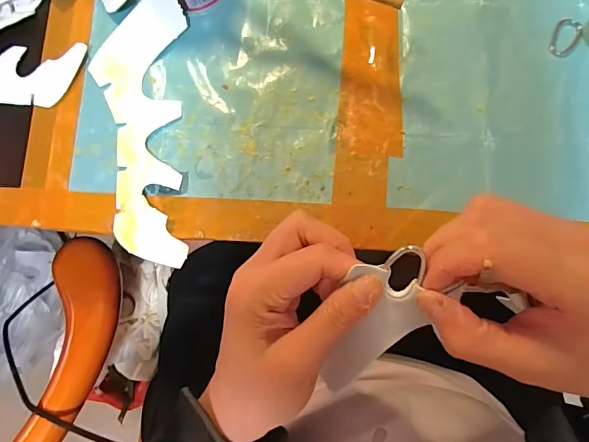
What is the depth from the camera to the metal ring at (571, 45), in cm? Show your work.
Edge pixels: (573, 19), (555, 57)
Real size parallel to the image plane ≈ 3.4 cm
Size in pixels = √((573 - 555)² + (57 - 19)²) = 42 px
Focal length ≈ 410 px
Distance from the camera = focal length × real size / size in pixels = 410 × 3.4 / 42 = 33.2 cm
